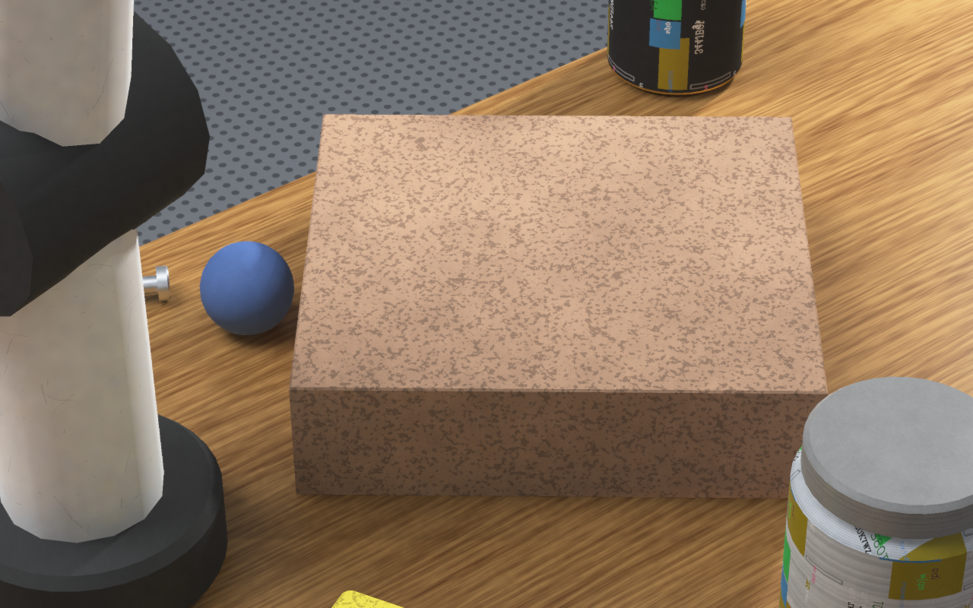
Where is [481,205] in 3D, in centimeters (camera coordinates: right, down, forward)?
(-0.2, -4.1, 108.3)

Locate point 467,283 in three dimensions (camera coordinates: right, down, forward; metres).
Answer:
(-0.008, -0.008, 1.041)

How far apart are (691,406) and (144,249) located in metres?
0.289

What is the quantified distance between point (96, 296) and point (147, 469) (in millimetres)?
90

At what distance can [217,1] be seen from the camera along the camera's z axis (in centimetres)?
291.6

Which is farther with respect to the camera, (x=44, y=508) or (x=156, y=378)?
(x=156, y=378)

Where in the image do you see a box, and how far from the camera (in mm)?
(555, 308), 1027 mm

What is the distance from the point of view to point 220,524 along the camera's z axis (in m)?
0.977

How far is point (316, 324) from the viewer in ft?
3.347

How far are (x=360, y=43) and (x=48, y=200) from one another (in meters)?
2.021

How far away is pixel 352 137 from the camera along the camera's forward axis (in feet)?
3.686

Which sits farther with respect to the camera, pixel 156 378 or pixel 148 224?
pixel 148 224

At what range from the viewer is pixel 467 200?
1.086 meters

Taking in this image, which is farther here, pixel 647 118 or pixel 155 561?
pixel 647 118

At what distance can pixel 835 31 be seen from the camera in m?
1.293

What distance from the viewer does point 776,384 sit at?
990mm

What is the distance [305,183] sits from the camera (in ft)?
3.912

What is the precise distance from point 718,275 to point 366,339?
146mm
